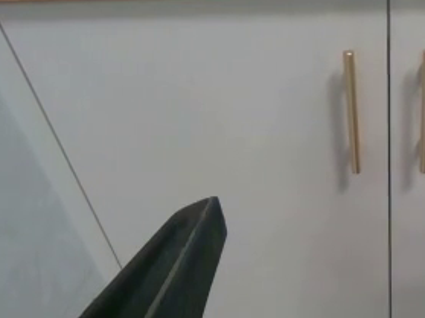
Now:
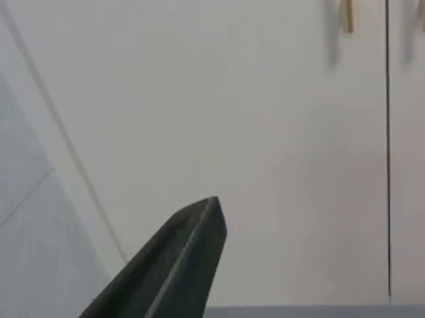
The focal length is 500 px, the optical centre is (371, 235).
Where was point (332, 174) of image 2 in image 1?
[340, 270]
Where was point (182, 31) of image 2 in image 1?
[212, 166]
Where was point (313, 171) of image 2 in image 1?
[323, 268]
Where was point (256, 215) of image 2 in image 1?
[272, 301]
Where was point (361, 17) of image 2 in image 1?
[367, 156]
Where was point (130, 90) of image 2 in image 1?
[165, 208]
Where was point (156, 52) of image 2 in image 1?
[189, 181]
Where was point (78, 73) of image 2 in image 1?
[121, 196]
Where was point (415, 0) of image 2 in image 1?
[412, 144]
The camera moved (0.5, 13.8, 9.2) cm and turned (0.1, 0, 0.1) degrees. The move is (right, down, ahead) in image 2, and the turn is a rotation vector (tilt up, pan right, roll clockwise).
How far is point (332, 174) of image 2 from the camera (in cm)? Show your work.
In image 1: (340, 270)
Lens distortion: small
Corrected for the turn = (340, 270) rotated by (-0.1, 0, -0.1) degrees = (340, 271)
Parallax in y = 271 − 174 = 97 px
Pixels from centre = 271 − 235 = 36 px
Depth = (focal length × move down − pixels from centre × move ahead) ÷ parallax = (500 × 13.8 − 36 × 9.2) ÷ 97 = (6900 − 331.2) ÷ 97 = 6568.8 ÷ 97 = 67.7 cm
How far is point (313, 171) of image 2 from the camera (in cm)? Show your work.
In image 1: (323, 268)
Lens distortion: small
Corrected for the turn = (323, 268) rotated by (-0.1, 0, -0.1) degrees = (323, 269)
Parallax in y = 269 − 171 = 98 px
Pixels from centre = 269 − 235 = 34 px
Depth = (focal length × move down − pixels from centre × move ahead) ÷ parallax = (500 × 13.8 − 34 × 9.2) ÷ 98 = (6900 − 312.8) ÷ 98 = 6587.2 ÷ 98 = 67.2 cm
